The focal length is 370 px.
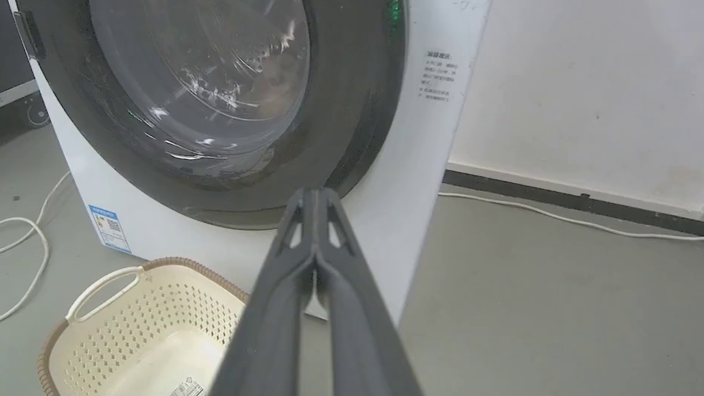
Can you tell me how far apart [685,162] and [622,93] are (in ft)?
0.755

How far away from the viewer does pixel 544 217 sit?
0.969 meters

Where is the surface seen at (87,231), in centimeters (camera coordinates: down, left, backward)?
(8.1, 60.6, -77.0)

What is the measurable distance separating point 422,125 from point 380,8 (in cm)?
13.5

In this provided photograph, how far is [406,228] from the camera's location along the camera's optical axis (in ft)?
1.551

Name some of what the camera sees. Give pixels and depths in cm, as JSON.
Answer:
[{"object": "basket", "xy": [129, 330], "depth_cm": 54.4}, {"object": "door", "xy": [204, 46], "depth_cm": 43.9}, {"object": "machine", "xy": [427, 137], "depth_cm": 39.4}]

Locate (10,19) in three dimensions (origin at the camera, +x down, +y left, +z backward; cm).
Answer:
(-52.1, 99.6, -89.7)

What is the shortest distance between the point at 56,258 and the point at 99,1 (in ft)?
1.884

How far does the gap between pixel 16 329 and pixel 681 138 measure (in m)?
1.386

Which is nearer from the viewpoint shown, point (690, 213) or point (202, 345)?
point (202, 345)

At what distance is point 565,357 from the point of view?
0.673 meters

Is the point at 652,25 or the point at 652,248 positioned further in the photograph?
the point at 652,248

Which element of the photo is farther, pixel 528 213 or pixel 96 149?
pixel 528 213

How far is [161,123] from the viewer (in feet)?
1.614

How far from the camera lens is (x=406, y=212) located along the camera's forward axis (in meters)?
0.459

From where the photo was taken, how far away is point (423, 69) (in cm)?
35.5

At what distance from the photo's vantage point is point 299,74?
0.416 meters

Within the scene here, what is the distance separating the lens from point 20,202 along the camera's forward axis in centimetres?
83.1
